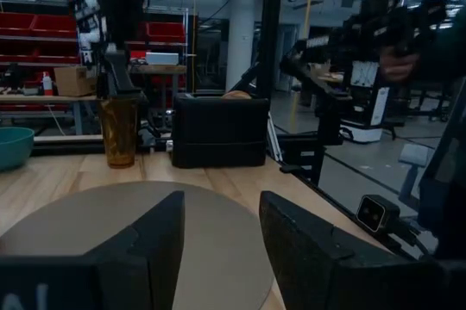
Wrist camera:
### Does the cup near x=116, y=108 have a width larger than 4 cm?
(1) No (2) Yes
(2)

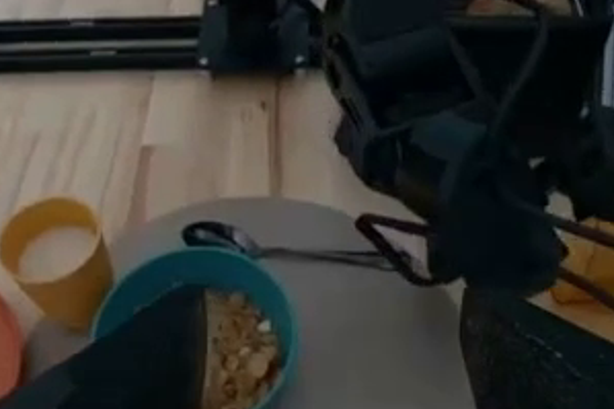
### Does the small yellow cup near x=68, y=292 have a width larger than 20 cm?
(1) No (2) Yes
(1)

